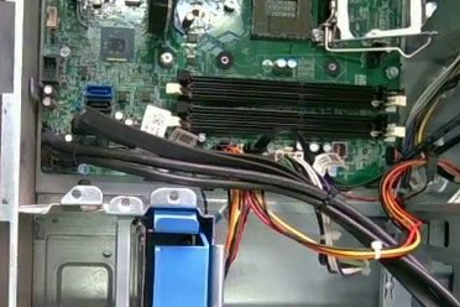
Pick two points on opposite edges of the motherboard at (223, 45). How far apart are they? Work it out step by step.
Real span ≈ 23.0 cm
Endpoints: (41, 45), (383, 45)
Span in pixels = 383 - 41 = 342 px
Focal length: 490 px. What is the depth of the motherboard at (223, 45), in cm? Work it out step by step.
Depth = focal length · real span / span in pixels = 490 · 23.0 / 342 = 33.0 cm
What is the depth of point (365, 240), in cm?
26.7
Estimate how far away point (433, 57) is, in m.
0.347
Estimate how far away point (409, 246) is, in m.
0.255
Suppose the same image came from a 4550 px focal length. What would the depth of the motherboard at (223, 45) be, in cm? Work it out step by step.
Depth = focal length · real span / span in pixels = 4550 · 23.0 / 342 = 306.0 cm
